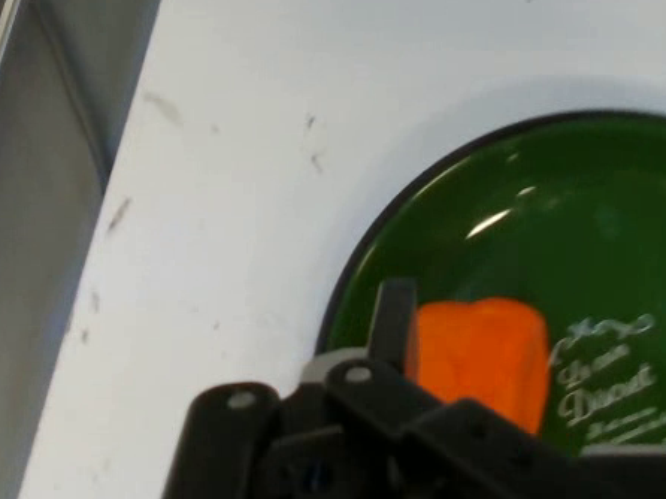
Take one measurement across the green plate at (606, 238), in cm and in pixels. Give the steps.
True span ≈ 13.3 cm
Opposite edges: (582, 447), (621, 113)
Span in pixels = √((621 - 582)² + (447 - 113)²) = 336 px
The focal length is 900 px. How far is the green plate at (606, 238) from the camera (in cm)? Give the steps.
Depth = focal length · true span / span in pixels = 900 · 13.3 / 336 = 35.6 cm
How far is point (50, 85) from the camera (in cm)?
66.8
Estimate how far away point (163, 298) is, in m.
0.413
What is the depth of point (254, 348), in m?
0.398
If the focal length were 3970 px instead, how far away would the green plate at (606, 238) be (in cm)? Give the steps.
Depth = focal length · true span / span in pixels = 3970 · 13.3 / 336 = 157.1 cm
